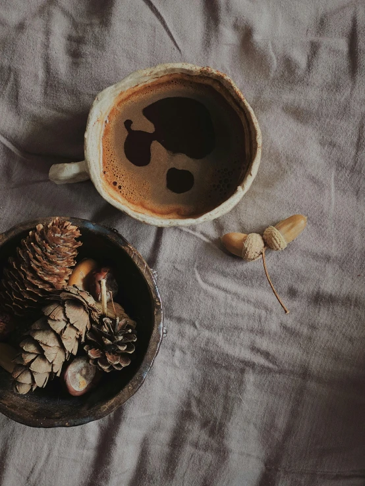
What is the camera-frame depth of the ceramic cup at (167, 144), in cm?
31.3
